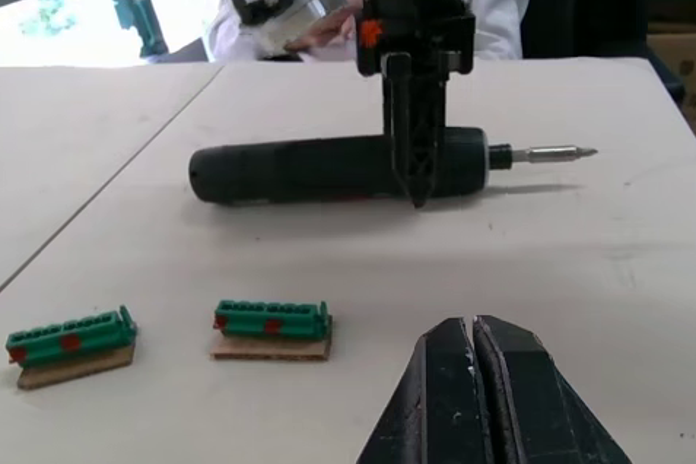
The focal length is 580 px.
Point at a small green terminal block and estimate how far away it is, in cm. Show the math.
Position in the image: (111, 330)
Edges: (67, 321), (76, 356)
Apparent size = √((76 − 67)² + (356 − 321)²) = 36 px
Real size ≈ 1.5 cm
Distance from the camera = focal length × real size / apparent size = 580 × 1.5 / 36 = 24.2 cm
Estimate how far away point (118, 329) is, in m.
0.24
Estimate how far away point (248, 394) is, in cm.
22.6
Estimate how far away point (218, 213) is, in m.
0.33
